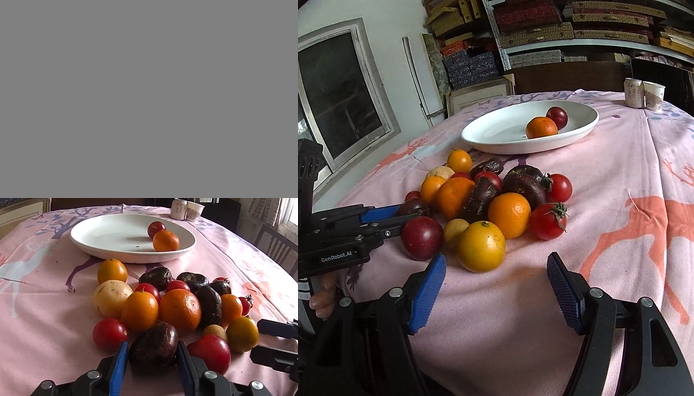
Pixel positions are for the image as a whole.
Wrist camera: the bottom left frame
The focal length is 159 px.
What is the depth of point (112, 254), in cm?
20.8
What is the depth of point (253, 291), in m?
0.247
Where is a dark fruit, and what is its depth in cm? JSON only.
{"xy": [153, 344], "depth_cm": 10.9}
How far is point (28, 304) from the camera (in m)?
0.154
